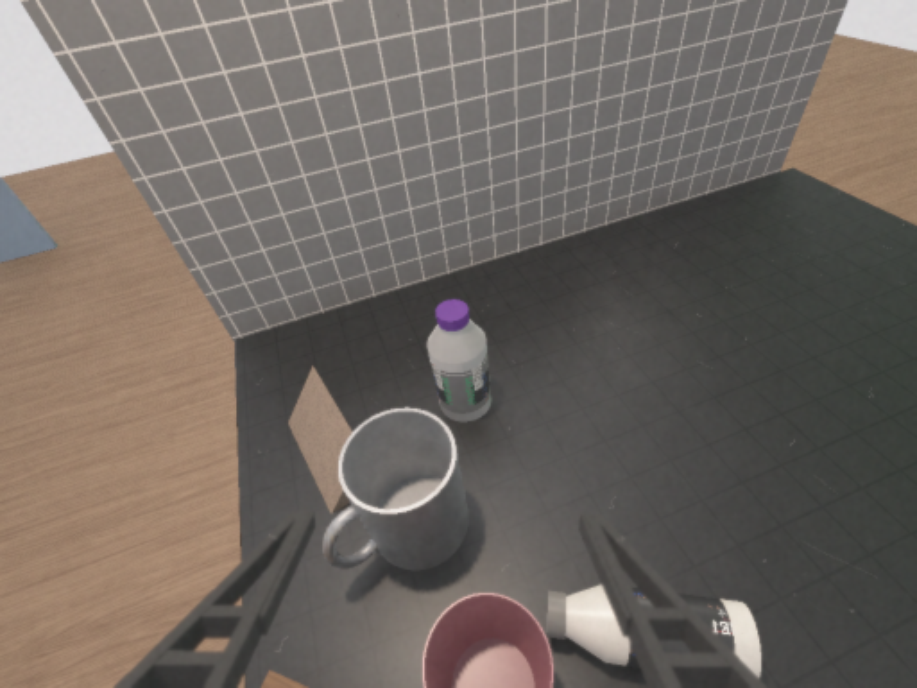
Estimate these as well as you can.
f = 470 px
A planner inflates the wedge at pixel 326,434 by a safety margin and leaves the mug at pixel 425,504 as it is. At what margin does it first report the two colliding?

12 mm.

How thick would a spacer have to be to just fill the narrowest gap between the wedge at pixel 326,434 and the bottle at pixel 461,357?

97 mm.

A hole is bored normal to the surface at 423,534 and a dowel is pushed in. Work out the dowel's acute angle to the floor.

0°.

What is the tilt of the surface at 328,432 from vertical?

40°.

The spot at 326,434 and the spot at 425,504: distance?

177 mm.

